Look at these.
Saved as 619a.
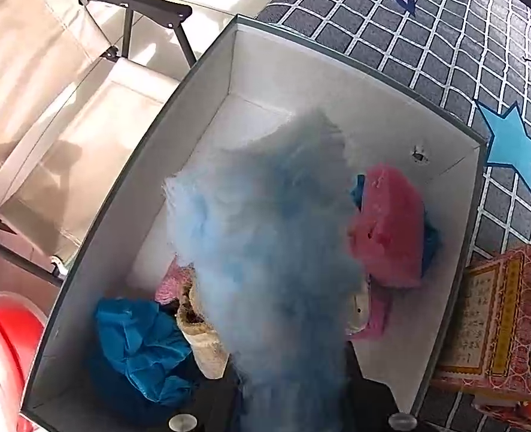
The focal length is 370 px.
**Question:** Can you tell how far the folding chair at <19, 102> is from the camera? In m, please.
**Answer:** Measured from the camera, the folding chair at <19, 102> is 0.551 metres away.

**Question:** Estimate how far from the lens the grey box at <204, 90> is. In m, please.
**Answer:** From the viewpoint of this photo, the grey box at <204, 90> is 0.251 metres away.

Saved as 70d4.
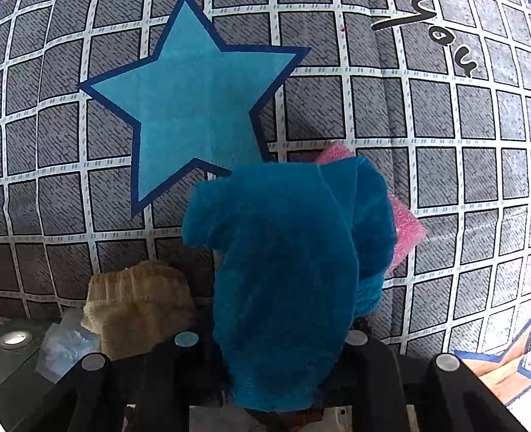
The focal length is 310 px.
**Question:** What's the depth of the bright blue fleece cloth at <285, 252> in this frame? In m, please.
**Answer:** The estimated depth of the bright blue fleece cloth at <285, 252> from the camera is 0.081 metres.

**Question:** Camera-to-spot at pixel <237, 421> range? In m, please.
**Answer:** The picture puts the spot at pixel <237, 421> at a depth of 0.141 metres.

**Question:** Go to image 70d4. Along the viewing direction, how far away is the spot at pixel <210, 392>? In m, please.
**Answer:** Seen from the camera, the spot at pixel <210, 392> lies at a depth of 0.072 metres.

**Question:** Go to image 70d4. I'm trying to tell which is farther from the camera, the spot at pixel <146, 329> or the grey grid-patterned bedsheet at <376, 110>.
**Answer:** As for the spot at pixel <146, 329> and the grey grid-patterned bedsheet at <376, 110>, the farther away is the grey grid-patterned bedsheet at <376, 110>.

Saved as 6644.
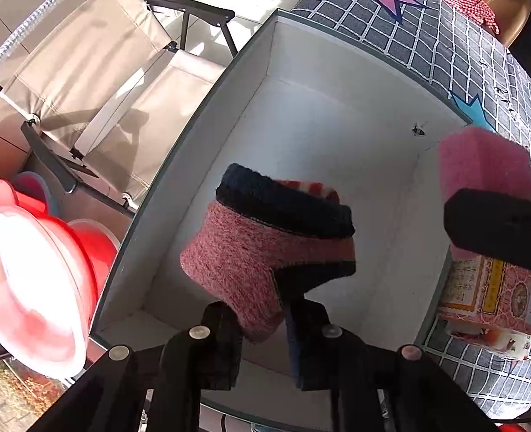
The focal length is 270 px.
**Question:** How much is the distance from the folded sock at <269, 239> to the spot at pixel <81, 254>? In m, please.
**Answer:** Going straight from the folded sock at <269, 239> to the spot at pixel <81, 254> covers 0.541 metres.

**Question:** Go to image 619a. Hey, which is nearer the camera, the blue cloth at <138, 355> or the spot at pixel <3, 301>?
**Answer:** Of the two, the blue cloth at <138, 355> and the spot at pixel <3, 301>, the one nearest the camera is the blue cloth at <138, 355>.

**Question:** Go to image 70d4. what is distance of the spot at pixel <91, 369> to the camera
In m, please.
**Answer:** Looking through the camera, the spot at pixel <91, 369> is about 0.066 metres away.

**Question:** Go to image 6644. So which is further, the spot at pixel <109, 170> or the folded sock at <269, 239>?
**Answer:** Comparing the spot at pixel <109, 170> with the folded sock at <269, 239>, the object at greater depth is the spot at pixel <109, 170>.

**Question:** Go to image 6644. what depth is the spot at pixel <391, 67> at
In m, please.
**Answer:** The spot at pixel <391, 67> sits 0.185 metres from the camera.

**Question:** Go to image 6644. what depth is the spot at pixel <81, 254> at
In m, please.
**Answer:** The spot at pixel <81, 254> appears at a camera distance of 0.454 metres.

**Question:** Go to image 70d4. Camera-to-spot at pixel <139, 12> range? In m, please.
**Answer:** The camera is separated from the spot at pixel <139, 12> by 0.151 metres.

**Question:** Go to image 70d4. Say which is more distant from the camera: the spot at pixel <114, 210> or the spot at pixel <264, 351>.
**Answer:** Given the spot at pixel <114, 210> and the spot at pixel <264, 351>, the farther one from the lens is the spot at pixel <114, 210>.

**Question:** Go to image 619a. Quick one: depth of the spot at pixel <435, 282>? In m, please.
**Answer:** The range from the camera to the spot at pixel <435, 282> is 0.220 metres.

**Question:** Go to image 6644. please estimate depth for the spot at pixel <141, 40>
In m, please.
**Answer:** The spot at pixel <141, 40> has a depth from the camera of 0.523 metres.

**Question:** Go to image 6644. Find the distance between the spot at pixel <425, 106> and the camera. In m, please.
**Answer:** The spot at pixel <425, 106> has a depth from the camera of 0.202 metres.

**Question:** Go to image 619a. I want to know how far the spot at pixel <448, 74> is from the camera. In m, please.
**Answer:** Measured from the camera, the spot at pixel <448, 74> is 0.379 metres away.

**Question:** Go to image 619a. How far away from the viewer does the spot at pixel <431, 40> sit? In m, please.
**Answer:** The spot at pixel <431, 40> lies at roughly 0.391 metres from the camera.

